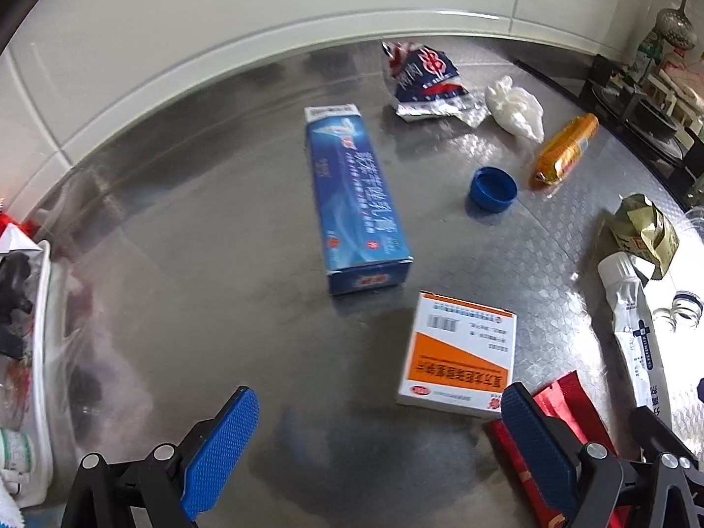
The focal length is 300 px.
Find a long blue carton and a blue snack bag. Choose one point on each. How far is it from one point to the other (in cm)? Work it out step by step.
Long blue carton: at (355, 196), depth ≈ 15.2 cm
Blue snack bag: at (426, 80), depth ≈ 19.2 cm
Offset across the image ≈ 13.2 cm
Depth offset = 19.2 - 15.2 = 4.0 cm
Straight-line distance = √(offset across the image² + depth offset²) = √(13.2² + 4.0²) = 13.8 cm
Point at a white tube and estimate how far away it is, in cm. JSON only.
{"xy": [638, 331], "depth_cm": 14.2}
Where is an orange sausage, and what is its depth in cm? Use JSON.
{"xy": [564, 149], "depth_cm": 19.8}
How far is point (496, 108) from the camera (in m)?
0.220
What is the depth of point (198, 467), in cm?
6.2
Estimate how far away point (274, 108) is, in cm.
24.2
